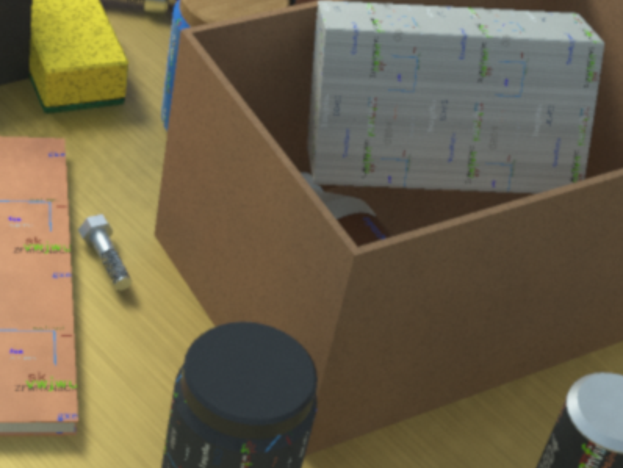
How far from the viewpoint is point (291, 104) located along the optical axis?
39.31 inches

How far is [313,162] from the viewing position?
932 millimetres

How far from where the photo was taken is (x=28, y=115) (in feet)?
3.577

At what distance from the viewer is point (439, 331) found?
0.892 m

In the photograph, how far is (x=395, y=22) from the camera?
2.992 ft

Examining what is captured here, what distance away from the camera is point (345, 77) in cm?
90.1

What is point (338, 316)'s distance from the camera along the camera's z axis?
2.713ft

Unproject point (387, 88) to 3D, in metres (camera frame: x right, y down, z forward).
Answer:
(0.044, -0.085, 0.906)

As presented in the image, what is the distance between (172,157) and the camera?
37.99 inches

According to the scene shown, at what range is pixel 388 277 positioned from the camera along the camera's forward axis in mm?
826

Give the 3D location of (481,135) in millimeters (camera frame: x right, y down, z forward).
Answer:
(101, -59, 920)
